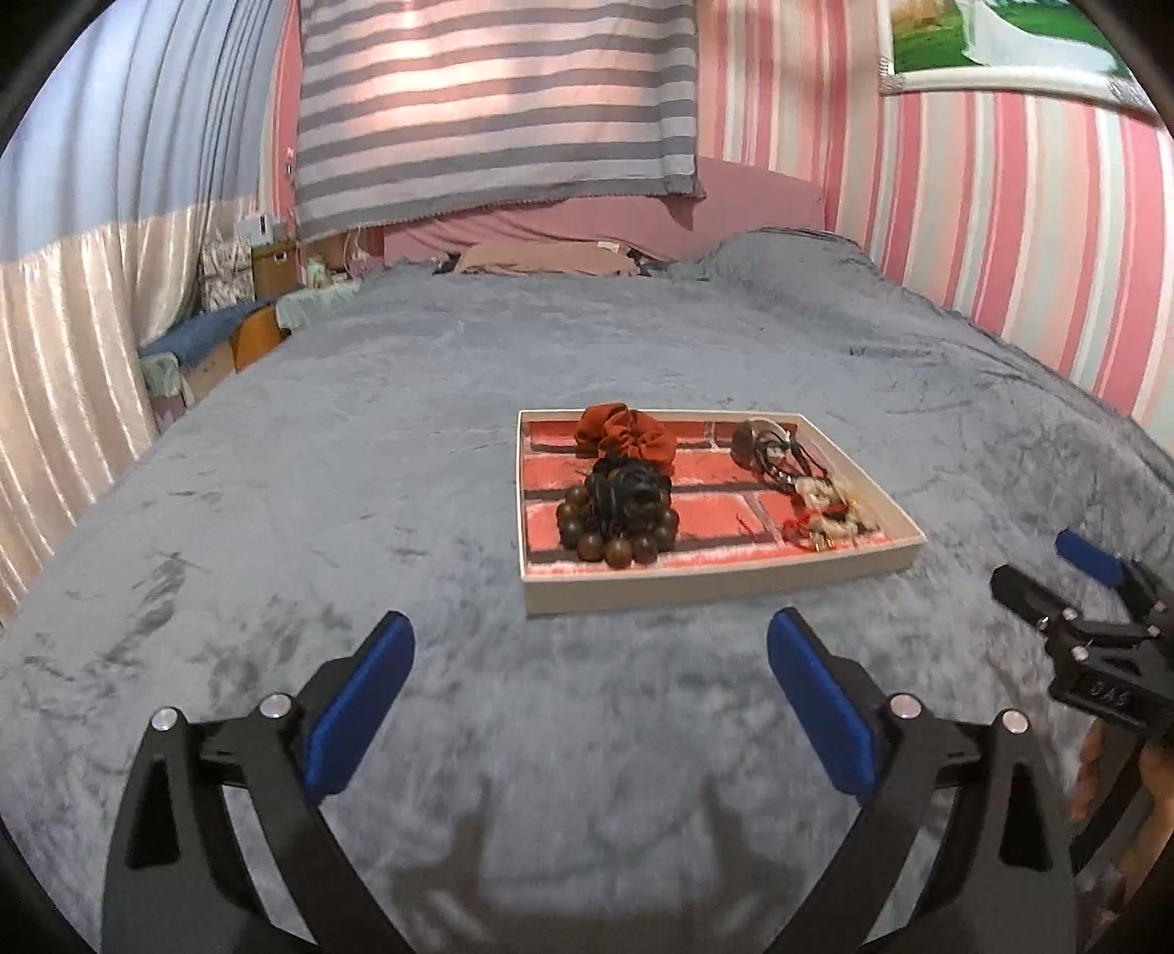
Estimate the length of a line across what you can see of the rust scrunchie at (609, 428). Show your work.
Real size ≈ 9.3 cm
Edge pixels: (579, 421), (675, 448)
Apparent size = √((675 - 579)² + (448 - 421)²) = 100 px
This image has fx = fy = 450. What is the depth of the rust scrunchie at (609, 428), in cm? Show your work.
Distance from the camera = focal length · real size / apparent size = 450 · 9.3 / 100 = 41.9 cm
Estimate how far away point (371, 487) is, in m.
0.38
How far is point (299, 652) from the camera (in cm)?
23.0
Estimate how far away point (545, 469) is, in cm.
42.5
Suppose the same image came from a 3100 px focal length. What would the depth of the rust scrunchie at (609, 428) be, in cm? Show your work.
Distance from the camera = focal length · real size / apparent size = 3100 · 9.3 / 100 = 288.3 cm
